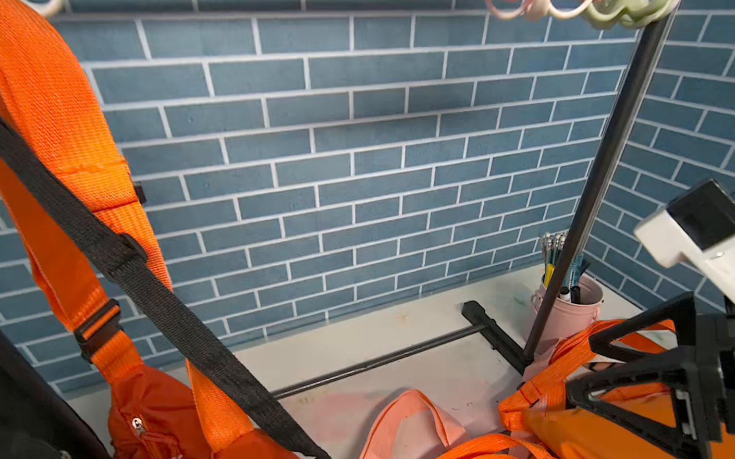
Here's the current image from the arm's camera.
**Determine whether the spot at (144, 380) or the spot at (53, 46) is closer to the camera.**
It looks like the spot at (53, 46) is nearer.

**what depth is the spot at (530, 136) at**
The camera is 70.6 centimeters from the spot at (530, 136).

**camera to the spot at (674, 222) distance pls**
20.4 centimeters.

**Tell me the distance from the viewpoint to the spot at (720, 4).**
The spot at (720, 4) sits about 60.8 centimeters away.

**Is the gap between the camera and the spot at (349, 343) smaller than 30 centimeters? Yes or no?**
No.

